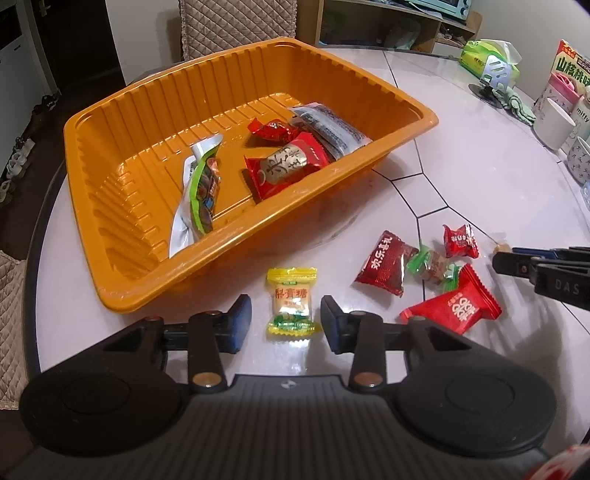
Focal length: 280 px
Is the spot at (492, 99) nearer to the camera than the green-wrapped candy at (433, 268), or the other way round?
The green-wrapped candy at (433, 268)
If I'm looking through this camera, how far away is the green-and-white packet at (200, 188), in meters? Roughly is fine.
0.18m
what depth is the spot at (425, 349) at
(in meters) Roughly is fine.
0.07m
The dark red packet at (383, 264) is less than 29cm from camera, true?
Yes
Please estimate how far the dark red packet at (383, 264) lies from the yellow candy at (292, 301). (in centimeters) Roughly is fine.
7cm
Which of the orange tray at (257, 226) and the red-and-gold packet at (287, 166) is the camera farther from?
The red-and-gold packet
